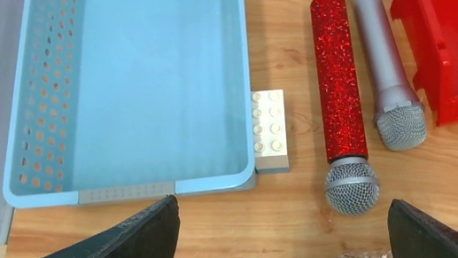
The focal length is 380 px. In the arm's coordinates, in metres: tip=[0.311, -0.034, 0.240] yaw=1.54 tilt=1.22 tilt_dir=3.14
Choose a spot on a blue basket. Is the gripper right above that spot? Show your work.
Blue basket: pixel (46, 77)
Where the gripper would land: (300, 256)
Error right in the picture ≈ -0.249 m
Error up in the picture ≈ 0.166 m
Picture right, in the arm's axes = (cos(yaw), sin(yaw)) = (cos(1.54), sin(1.54)) = (0.031, 1.000)
Picture up, in the arm's axes = (-sin(yaw), cos(yaw)) = (-1.000, 0.031)
Move = error right × picture right + error up × picture up = -0.249 × (0.031, 1.000) + 0.166 × (-1.000, 0.031) = (-0.174, -0.244) m
Goal = tip + move = (0.311, -0.034) + (-0.174, -0.244) = (0.137, -0.278) m
Length of the move = √((-0.174)² + (-0.244)²) = 0.300 m
Lined up (within 0.02 m)? 0.300 ≥ 0.02, so no
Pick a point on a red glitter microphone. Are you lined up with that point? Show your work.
Red glitter microphone: pixel (337, 77)
Where the gripper would land: (300, 256)
Error right in the picture ≈ 0.038 m
Error up in the picture ≈ 0.166 m
Picture right, in the arm's axes = (cos(yaw), sin(yaw)) = (cos(1.54), sin(1.54)) = (0.031, 1.000)
Picture up, in the arm's axes = (-sin(yaw), cos(yaw)) = (-1.000, 0.031)
Move = error right × picture right + error up × picture up = 0.038 × (0.031, 1.000) + 0.166 × (-1.000, 0.031) = (-0.165, 0.043) m
Goal = tip + move = (0.311, -0.034) + (-0.165, 0.043) = (0.146, 0.009) m
Length of the move = √((-0.165)² + 0.043²) = 0.171 m
Lined up (within 0.02 m)? 0.171 ≥ 0.02, so no
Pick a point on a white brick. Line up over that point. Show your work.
White brick: pixel (269, 128)
Where the gripper would land: (300, 256)
Error right in the picture ≈ -0.025 m
Error up in the picture ≈ 0.106 m
Picture right, in the arm's axes = (cos(yaw), sin(yaw)) = (cos(1.54), sin(1.54)) = (0.031, 1.000)
Picture up, in the arm's axes = (-sin(yaw), cos(yaw)) = (-1.000, 0.031)
Move = error right × picture right + error up × picture up = -0.025 × (0.031, 1.000) + 0.106 × (-1.000, 0.031) = (-0.107, -0.022) m
Goal = tip + move = (0.311, -0.034) + (-0.107, -0.022) = (0.204, -0.056) m
Length of the move = √((-0.107)² + (-0.022)²) = 0.109 m
Lined up already (within 0.02 m)? 0.109 ≥ 0.02, so no
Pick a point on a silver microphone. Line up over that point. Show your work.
Silver microphone: pixel (383, 52)
Where the gripper would land: (300, 256)
Error right in the picture ≈ 0.084 m
Error up in the picture ≈ 0.195 m
Picture right, in the arm's axes = (cos(yaw), sin(yaw)) = (cos(1.54), sin(1.54)) = (0.031, 1.000)
Picture up, in the arm's axes = (-sin(yaw), cos(yaw)) = (-1.000, 0.031)
Move = error right × picture right + error up × picture up = 0.084 × (0.031, 1.000) + 0.195 × (-1.000, 0.031) = (-0.192, 0.090) m
Goal = tip + move = (0.311, -0.034) + (-0.192, 0.090) = (0.119, 0.056) m
Length of the move = √((-0.192)² + 0.090²) = 0.212 m
Lined up already (within 0.02 m)? 0.212 ≥ 0.02, so no
